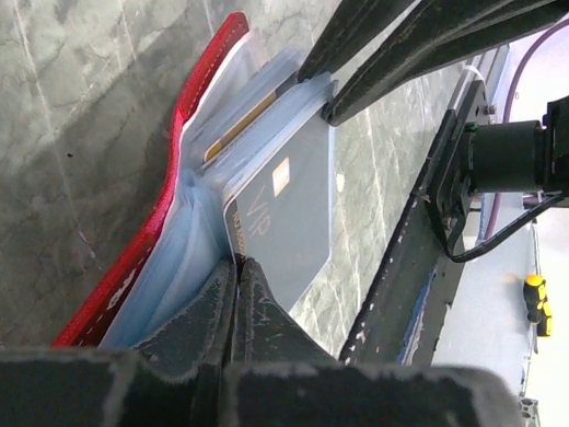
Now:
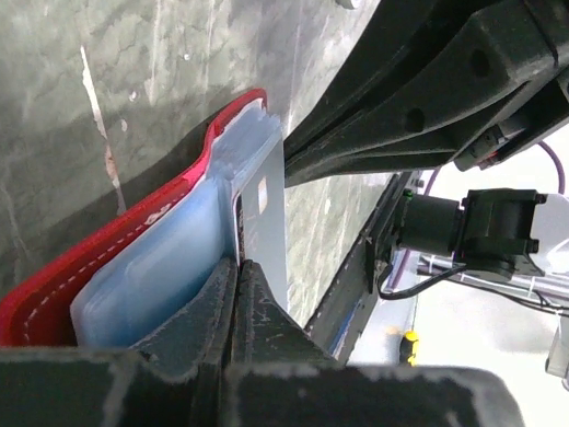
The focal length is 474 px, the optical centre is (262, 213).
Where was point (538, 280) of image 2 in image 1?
out of view
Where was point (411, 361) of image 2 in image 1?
[543, 308]
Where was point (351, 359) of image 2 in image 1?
[446, 335]
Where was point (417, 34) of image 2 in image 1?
out of view
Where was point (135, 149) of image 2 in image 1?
out of view
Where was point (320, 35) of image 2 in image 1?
out of view
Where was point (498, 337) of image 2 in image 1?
out of view
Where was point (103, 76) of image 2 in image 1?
out of view
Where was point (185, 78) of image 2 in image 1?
[3, 109]
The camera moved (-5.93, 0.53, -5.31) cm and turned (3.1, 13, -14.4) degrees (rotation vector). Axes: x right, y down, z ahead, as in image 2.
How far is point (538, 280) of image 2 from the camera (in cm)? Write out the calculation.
In image 1: out of view, so can't triangulate
Estimated depth: about 78.0 cm
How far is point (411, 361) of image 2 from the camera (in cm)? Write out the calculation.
In image 1: (543, 308)
Lens distortion: small
Corrected for the turn = (543, 308) rotated by (-3.1, -13, 14.4) degrees = (385, 374)
Disparity in x = 385 - 411 = -26 px
Pixels from centre = 385 - 262 = 123 px
Depth = (focal length * move right - pixels from centre * move ahead) / disparity = (474 * (-5.93) - 123 * (-5.31)) / (-26) = (-2810.82 - (-653.13)) / (-26) = -2157.69 / (-26) = 83.0 cm
